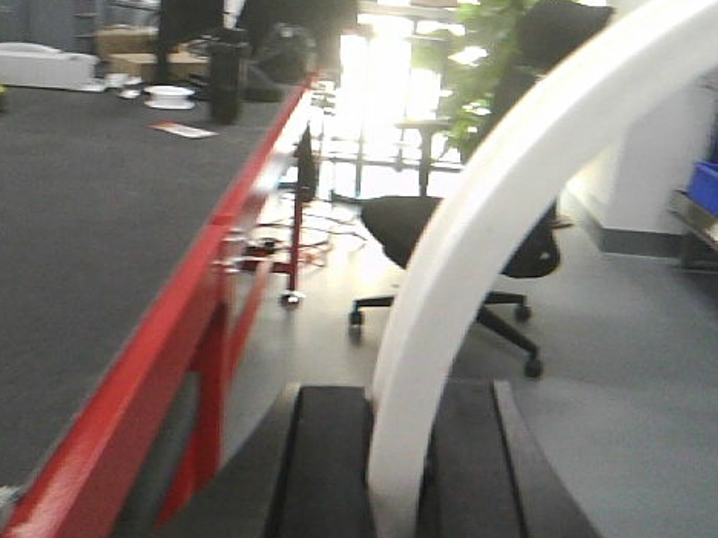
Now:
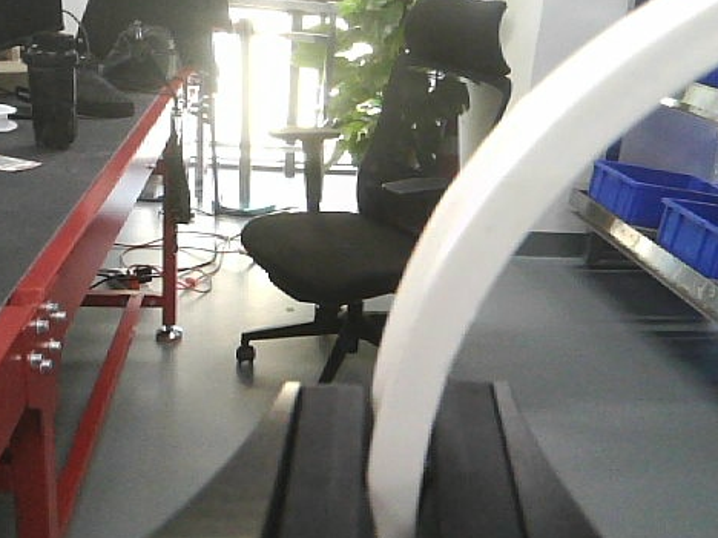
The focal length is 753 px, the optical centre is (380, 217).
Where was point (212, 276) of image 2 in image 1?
[327, 253]
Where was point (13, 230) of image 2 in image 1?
[201, 177]
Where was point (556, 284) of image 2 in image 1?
[652, 280]
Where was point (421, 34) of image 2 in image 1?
[531, 39]
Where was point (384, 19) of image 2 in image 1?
[498, 24]
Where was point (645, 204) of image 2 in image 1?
out of view
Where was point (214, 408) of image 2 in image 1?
[330, 359]
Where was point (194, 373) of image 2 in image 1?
[310, 332]
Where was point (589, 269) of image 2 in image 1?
[685, 269]
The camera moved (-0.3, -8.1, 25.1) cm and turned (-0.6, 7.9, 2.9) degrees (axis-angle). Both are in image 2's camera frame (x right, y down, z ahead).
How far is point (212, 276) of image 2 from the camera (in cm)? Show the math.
In image 1: (327, 253)
Lens distortion: small
Corrected for the turn = (327, 253) rotated by (0.6, -7.9, -2.9) degrees = (223, 251)
Shift in y = 251 - 276 = -25 px
Pixels from centre = 251 - 217 = 34 px
Depth = (focal length * move down - pixels from centre * move ahead) / shift = (753 * (-8.1) - 34 * 25.1) / (-25) = (-6099.3 - 853.4) / (-25) = -6952.7 / (-25) = 278.1 cm
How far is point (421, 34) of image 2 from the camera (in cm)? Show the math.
In image 1: (531, 39)
Lens distortion: small
Corrected for the turn = (531, 39) rotated by (0.6, -7.9, -2.9) degrees = (416, 29)
Shift in x = 416 - 421 = -5 px, too small to triangulate
Depth: about 220.7 cm
